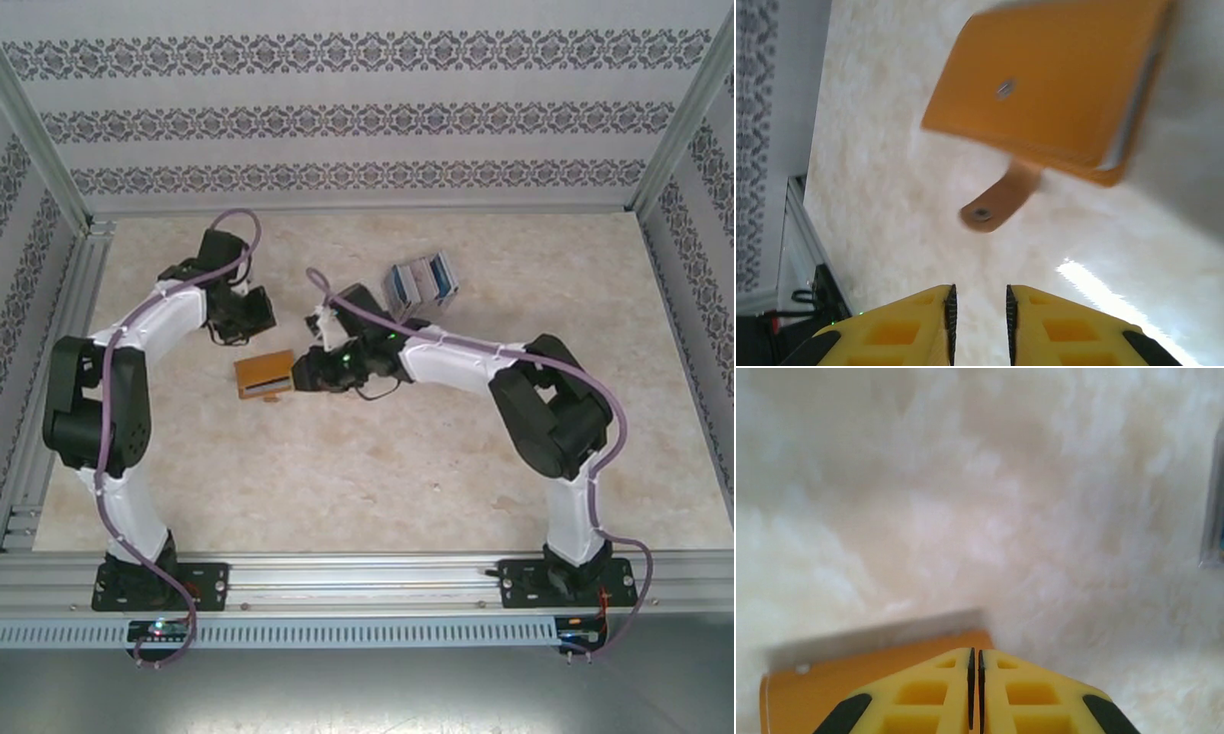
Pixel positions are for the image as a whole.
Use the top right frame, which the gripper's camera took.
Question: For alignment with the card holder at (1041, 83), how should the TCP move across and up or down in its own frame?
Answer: Adjust 1.0 inches to the right and 2.3 inches up.

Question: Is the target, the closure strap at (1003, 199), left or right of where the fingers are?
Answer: Right, judging by the image.

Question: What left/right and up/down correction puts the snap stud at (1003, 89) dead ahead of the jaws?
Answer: Move 0.4 inches to the right and 2.1 inches up to align with the snap stud at (1003, 89).

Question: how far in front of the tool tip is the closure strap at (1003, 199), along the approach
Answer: That'd be 2.7 inches.

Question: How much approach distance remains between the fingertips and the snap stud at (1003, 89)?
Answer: Approx. 2.8 inches.

